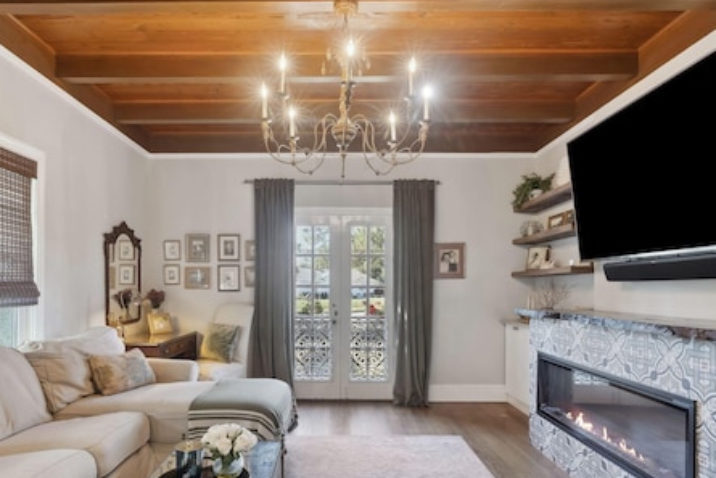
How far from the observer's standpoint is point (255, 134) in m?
5.34

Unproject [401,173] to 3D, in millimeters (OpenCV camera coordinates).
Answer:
(453, -695, 5603)

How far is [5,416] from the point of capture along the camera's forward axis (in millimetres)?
2385

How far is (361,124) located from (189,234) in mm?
2163

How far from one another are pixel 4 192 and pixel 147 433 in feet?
5.69

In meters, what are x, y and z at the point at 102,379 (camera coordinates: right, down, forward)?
(-1.67, 0.92, 3.19)

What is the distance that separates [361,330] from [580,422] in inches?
101

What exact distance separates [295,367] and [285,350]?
0.34 m

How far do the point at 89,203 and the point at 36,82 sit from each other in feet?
3.45

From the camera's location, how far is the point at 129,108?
454 centimetres

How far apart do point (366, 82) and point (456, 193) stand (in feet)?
6.74

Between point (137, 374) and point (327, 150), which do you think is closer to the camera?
point (137, 374)

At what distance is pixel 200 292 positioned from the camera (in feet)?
17.8

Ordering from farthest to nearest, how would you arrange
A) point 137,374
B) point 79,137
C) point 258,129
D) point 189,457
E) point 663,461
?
point 258,129 > point 79,137 > point 137,374 > point 663,461 > point 189,457

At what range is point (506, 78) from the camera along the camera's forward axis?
3747 millimetres

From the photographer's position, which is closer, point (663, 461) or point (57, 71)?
point (663, 461)

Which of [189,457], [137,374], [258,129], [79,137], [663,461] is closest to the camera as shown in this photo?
[189,457]

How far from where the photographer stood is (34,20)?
3.10 m

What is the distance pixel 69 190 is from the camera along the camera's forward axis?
12.5 ft

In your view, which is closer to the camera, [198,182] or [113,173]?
[113,173]

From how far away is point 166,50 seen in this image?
11.4 ft

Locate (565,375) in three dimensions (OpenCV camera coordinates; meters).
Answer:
(1.46, 0.97, 3.67)

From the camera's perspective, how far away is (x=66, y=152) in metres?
3.80
